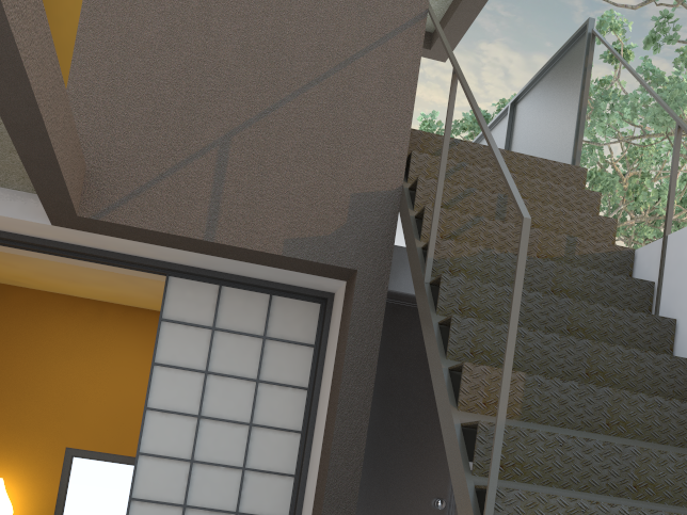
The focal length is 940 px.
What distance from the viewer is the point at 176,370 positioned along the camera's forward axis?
5436 millimetres

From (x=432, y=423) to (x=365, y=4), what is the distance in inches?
90.7

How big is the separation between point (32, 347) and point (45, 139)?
15.2 ft

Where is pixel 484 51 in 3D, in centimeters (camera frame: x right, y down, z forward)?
(271, -388, 1868)

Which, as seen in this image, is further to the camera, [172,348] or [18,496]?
[18,496]

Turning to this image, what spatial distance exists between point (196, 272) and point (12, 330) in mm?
3139

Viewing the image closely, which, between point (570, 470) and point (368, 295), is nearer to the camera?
point (570, 470)

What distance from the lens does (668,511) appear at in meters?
3.17

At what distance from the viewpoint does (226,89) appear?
5.03 meters

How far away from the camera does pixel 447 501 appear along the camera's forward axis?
520 centimetres

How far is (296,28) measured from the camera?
5170 mm

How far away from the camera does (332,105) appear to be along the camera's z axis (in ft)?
16.8

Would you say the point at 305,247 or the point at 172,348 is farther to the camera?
the point at 172,348

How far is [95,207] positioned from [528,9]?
15.5m

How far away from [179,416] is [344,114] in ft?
6.31

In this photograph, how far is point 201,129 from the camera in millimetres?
4959

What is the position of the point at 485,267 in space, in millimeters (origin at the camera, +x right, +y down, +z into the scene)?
(650, 45, 4318)

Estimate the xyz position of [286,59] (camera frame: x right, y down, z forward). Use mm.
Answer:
(-293, -1018, 5126)

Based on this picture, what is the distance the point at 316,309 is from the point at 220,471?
1.12 m

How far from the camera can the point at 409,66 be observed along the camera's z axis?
5247 mm

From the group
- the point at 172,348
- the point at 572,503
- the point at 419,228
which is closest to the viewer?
the point at 572,503

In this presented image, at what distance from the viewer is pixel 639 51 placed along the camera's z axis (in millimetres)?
18392

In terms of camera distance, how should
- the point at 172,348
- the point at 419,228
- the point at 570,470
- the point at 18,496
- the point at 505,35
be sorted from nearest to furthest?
1. the point at 570,470
2. the point at 419,228
3. the point at 172,348
4. the point at 18,496
5. the point at 505,35
